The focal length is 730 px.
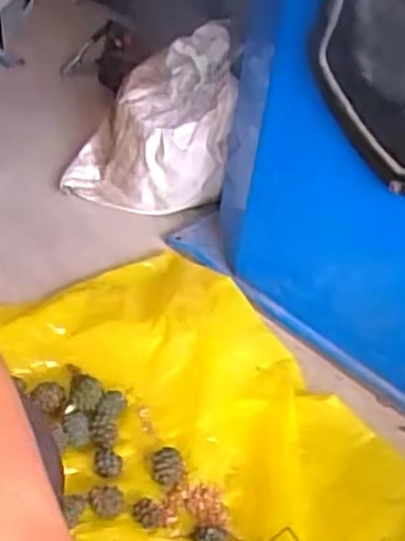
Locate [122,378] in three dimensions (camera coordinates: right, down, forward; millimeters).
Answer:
(-119, 160, 1053)

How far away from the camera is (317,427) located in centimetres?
100.7

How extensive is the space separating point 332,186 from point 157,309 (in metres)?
0.314

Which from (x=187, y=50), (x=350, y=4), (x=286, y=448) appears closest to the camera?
(x=350, y=4)

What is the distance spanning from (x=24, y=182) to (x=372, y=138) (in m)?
0.722

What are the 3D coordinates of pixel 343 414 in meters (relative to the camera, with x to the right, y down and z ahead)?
(0.199, 0.205, 1.022)

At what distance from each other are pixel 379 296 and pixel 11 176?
0.755 meters

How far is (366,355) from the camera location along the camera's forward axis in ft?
3.714

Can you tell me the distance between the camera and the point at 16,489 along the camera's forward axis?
0.778 ft

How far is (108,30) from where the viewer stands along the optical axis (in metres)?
1.641

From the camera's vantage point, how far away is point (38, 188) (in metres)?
1.382

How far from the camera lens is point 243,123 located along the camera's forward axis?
4.123ft

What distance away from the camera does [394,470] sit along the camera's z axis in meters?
0.953

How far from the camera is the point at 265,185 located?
125.7cm

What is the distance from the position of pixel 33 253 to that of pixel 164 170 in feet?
0.922

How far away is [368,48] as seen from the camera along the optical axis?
0.875m

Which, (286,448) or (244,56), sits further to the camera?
(244,56)

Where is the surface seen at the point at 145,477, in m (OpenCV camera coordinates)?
(-0.073, 0.266, 0.906)

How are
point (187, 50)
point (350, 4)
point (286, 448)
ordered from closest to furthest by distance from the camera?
point (350, 4) < point (286, 448) < point (187, 50)

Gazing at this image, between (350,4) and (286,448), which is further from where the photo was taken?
(286,448)

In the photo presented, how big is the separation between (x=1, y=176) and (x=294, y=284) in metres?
0.634

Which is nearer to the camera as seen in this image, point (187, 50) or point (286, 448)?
point (286, 448)
